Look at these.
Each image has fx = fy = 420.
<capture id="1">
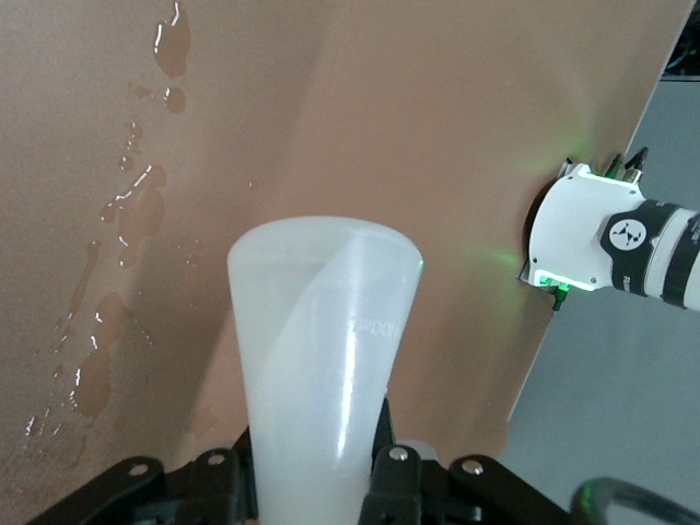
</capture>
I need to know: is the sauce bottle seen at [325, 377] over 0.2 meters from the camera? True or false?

False

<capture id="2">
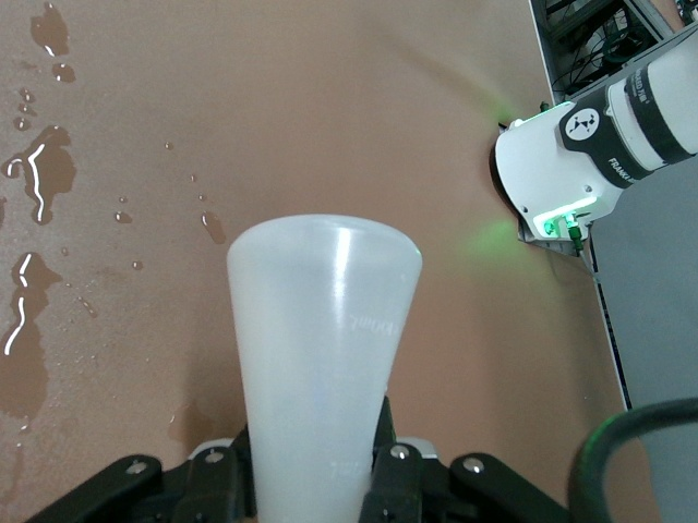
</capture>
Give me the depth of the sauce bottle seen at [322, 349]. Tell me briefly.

0.119 meters, roughly.

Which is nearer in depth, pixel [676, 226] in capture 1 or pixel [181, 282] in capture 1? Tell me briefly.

I'd say pixel [181, 282] in capture 1.

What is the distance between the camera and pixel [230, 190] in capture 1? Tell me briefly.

It's about 0.290 meters away.

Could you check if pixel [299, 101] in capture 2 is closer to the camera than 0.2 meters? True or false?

False

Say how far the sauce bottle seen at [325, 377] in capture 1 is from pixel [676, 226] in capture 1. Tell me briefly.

Best guess: 0.523 meters.

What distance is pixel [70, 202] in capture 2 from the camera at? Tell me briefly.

I'd say 0.252 meters.

